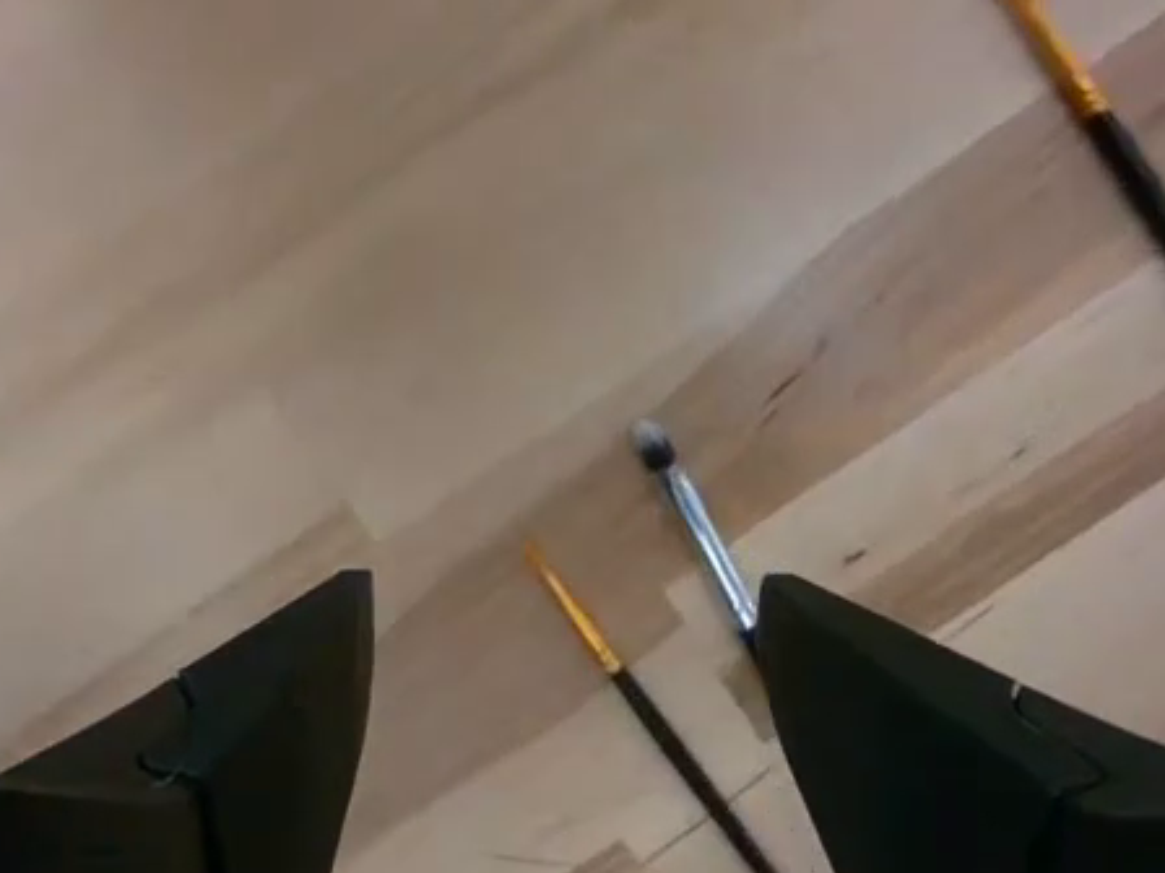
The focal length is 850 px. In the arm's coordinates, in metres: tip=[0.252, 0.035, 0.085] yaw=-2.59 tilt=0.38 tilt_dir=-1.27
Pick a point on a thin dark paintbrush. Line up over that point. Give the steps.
Thin dark paintbrush: at (648, 715)
Spot straight below the gripper: (495, 566)
Error right in the image: about 0.035 m
Error up in the image: about -0.035 m
Image right, in the arm's axes = (cos(yaw), sin(yaw)) = (cos(-2.59), sin(-2.59)) = (-0.852, -0.524)
Image up, in the arm's axes = (-sin(yaw), cos(yaw)) = (0.524, -0.852)
Move = error right * image right + error up * image up = 0.035 * (-0.852, -0.524) + (-0.035) * (0.524, -0.852) = (-0.048, 0.011) m
Target = tip + move = (0.252, 0.035) + (-0.048, 0.011) = (0.204, 0.046) m
Distance to move = sqrt((-0.048)^2 + 0.011^2) = 0.049 m
Lined up already (within 0.02 m)? 0.049 >= 0.02, so no
